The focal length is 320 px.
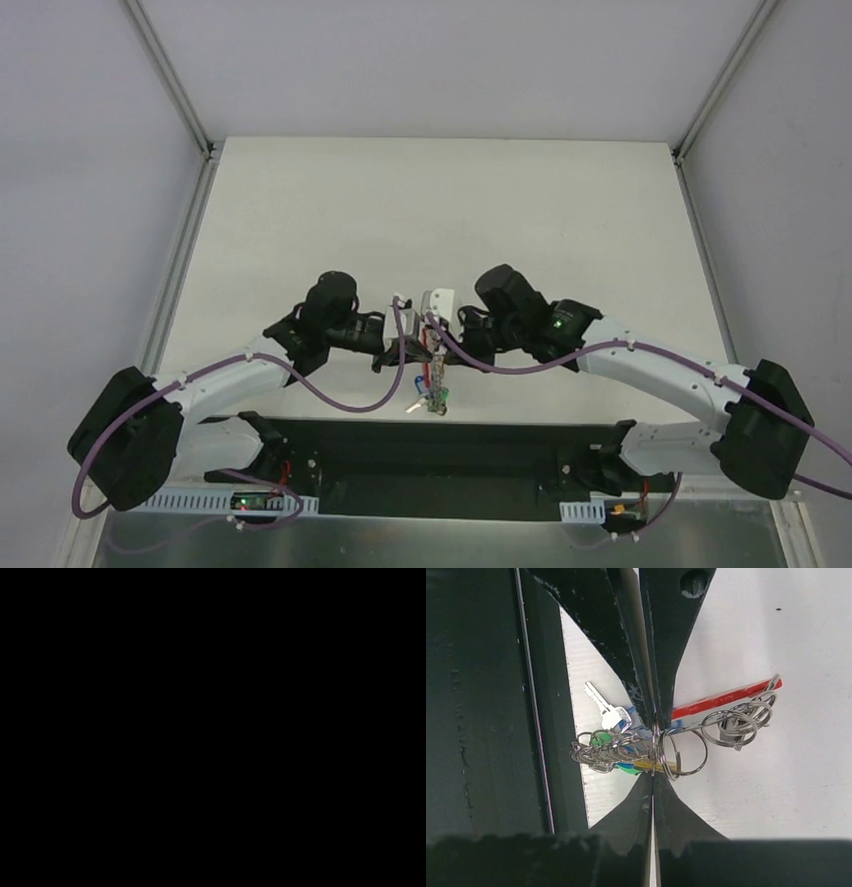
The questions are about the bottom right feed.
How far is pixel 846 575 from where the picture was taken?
252mm

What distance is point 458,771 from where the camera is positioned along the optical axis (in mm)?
277

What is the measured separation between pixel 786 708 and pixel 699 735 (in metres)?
0.073

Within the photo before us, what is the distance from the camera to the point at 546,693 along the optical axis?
276 millimetres

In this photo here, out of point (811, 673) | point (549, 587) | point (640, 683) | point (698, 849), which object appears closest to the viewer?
point (698, 849)

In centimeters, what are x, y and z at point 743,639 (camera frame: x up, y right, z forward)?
(7.1, 8.5, 25.9)

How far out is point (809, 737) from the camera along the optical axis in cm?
25.1

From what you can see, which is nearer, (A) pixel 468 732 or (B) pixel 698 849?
(B) pixel 698 849

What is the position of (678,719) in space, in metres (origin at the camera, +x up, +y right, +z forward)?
(0.006, 0.032, 0.258)

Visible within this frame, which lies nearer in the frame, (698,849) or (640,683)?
(698,849)

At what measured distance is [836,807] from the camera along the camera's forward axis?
0.247 meters

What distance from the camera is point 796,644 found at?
25.4 cm

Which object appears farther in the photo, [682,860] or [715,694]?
[715,694]

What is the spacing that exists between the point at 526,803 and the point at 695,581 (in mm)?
239

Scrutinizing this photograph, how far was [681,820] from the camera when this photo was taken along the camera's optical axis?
0.088 meters

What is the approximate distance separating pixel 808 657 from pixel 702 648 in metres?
0.085

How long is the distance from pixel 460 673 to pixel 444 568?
89 millimetres

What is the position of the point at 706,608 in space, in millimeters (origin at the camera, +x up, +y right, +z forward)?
(97, 55, 263)

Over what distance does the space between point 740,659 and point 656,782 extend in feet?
0.555

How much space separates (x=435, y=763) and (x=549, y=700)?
0.361 ft

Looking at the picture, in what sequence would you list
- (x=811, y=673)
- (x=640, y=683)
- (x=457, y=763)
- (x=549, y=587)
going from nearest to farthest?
1. (x=549, y=587)
2. (x=640, y=683)
3. (x=811, y=673)
4. (x=457, y=763)

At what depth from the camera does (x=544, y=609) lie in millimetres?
278

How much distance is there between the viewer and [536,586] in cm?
27.9
